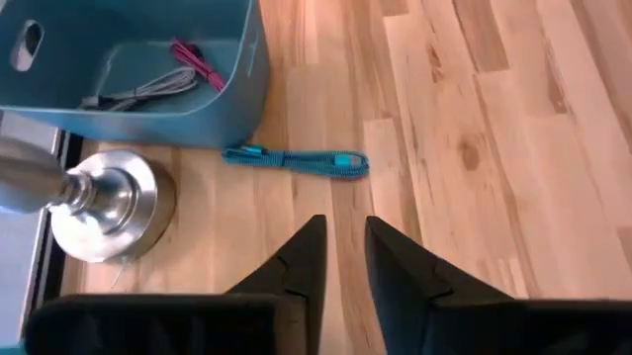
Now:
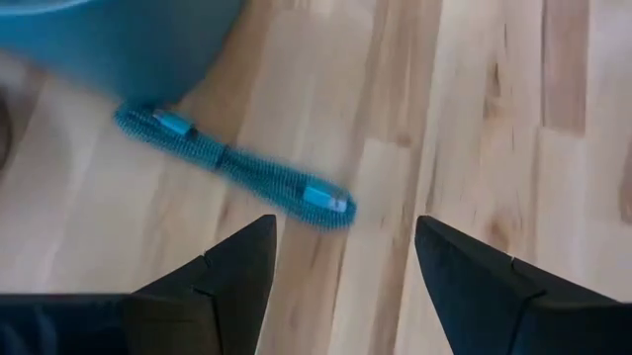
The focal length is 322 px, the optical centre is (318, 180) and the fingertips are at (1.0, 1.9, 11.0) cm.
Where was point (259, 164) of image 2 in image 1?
[305, 154]
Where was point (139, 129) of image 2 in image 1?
[237, 158]
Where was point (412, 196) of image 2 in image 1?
[403, 143]
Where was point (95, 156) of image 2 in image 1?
[217, 182]
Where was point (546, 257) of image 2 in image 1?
[507, 153]
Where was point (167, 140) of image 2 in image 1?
[253, 159]
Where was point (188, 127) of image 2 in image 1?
[261, 148]
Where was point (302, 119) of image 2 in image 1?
[321, 123]
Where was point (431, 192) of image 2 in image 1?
[414, 137]
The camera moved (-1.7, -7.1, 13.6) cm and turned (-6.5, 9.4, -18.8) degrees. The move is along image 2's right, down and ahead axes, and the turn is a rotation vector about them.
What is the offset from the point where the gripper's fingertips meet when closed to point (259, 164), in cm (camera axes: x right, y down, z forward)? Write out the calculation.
Match in image 1: (305, 154)
Lens distortion: small
Corrected for the turn = (305, 154) rotated by (6.5, -9.4, 18.8) degrees = (267, 105)
Disparity in y = 105 - 164 = -59 px
Pixels from centre = 105 - 180 = -75 px
Depth = (focal length · move down - pixels from centre · move ahead) / disparity = (322 · (-7.1) - (-75) · 13.6) / (-59) = (-2286.2 - (-1020)) / (-59) = -1266.2 / (-59) = 21.5 cm
Right of the camera = (x - centre x) · depth / focal length = (259 - 318) · 21.5 / 322 = -3.9 cm
Down from the camera = (y - centre y) · depth / focal length = (164 - 180) · 21.5 / 322 = -1.1 cm
Offset = (right, down, depth) - fingertips = (-3.9, -1.1, 21.5) - (1.0, 1.9, 11.0) = (-4.9, -3.0, 10.5) cm
Between the fingers? no
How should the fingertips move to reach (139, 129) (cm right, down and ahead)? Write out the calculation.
Match in image 1: (237, 158)
Lens distortion: small
Corrected for the turn = (237, 158) rotated by (6.5, -9.4, 18.8) degrees = (195, 83)
Disparity in x = 195 - 139 = 56 px
Pixels from centre = 195 - 318 = -123 px
Depth = (focal length · move right - pixels from centre · move ahead) / disparity = (322 · (-1.7) - (-123) · 13.6) / 56 = (-547.4 - (-1672.8)) / 56 = 1125.4 / 56 = 20.1 cm
Right of the camera = (x - centre x) · depth / focal length = (139 - 318) · 20.1 / 322 = -11.2 cm
Down from the camera = (y - centre y) · depth / focal length = (129 - 180) · 20.1 / 322 = -3.2 cm
Offset = (right, down, depth) - fingertips = (-11.2, -3.2, 20.1) - (1.0, 1.9, 11.0) = (-12.2, -5.1, 9.1) cm
Between the fingers? no
